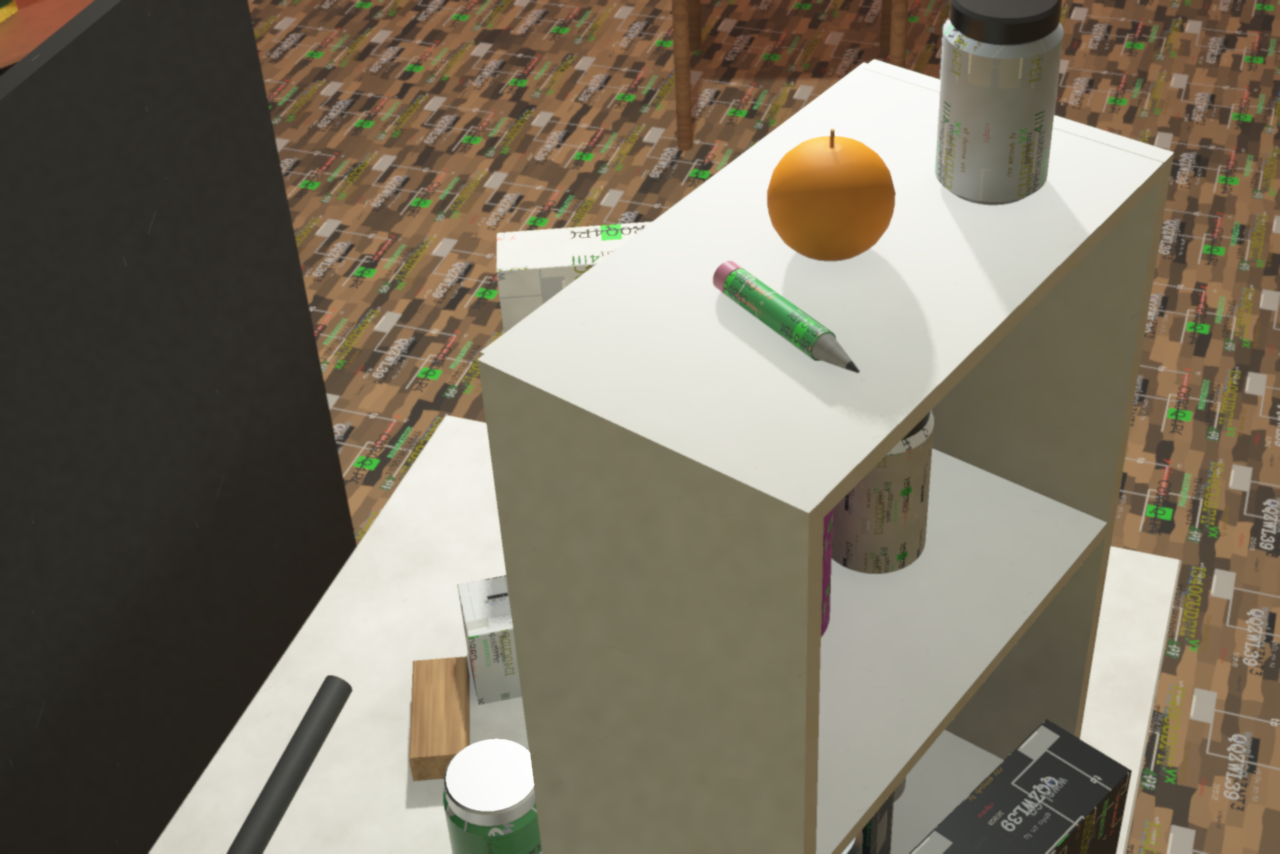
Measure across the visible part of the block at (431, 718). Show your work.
True size ~ 4.5 cm
Edge pixels: (411, 718), (469, 718)
Apparent size = 469 - 411 = 58 px
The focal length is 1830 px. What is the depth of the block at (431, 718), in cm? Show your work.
Distance = focal length * true size / apparent size = 1830 * 4.5 / 58 = 142.0 cm
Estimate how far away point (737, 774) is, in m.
0.950
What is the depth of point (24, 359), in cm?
132.9
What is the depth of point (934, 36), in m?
3.649
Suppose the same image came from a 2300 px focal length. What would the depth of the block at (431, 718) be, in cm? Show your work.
Distance = focal length * true size / apparent size = 2300 * 4.5 / 58 = 178.4 cm
